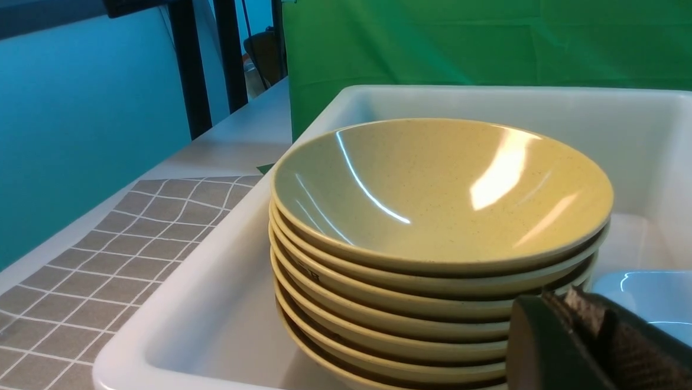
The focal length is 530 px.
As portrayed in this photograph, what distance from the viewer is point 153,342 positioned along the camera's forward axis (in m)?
0.278

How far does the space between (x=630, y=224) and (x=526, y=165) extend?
0.295m

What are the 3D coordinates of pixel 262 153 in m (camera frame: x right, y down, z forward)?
(-0.143, -0.071, 0.913)

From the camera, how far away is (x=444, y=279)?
11.17 inches

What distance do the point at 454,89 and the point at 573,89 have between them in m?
0.140

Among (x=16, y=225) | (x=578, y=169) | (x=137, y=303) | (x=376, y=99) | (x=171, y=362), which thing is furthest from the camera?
(x=16, y=225)

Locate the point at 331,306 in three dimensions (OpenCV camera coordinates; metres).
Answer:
(-0.009, 0.065, 0.312)

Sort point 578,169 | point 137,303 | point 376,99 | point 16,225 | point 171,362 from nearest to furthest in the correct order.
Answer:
point 171,362
point 578,169
point 137,303
point 376,99
point 16,225

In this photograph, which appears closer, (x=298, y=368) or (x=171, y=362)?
(x=171, y=362)

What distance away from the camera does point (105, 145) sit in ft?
6.620

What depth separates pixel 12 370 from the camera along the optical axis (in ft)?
1.552

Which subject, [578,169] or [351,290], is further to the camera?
[578,169]

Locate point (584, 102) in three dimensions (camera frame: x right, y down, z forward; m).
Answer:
(0.276, -0.107, 0.616)

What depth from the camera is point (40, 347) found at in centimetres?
50.1

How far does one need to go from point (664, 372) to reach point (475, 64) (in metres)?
0.634

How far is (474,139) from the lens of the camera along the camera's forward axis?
45.1cm

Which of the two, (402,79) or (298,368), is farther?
(402,79)

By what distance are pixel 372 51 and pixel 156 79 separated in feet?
6.066

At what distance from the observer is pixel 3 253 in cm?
159.9

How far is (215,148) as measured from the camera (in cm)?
94.3

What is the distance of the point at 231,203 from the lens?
29.60 inches

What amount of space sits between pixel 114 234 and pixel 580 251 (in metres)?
0.574

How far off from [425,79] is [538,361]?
2.121 ft
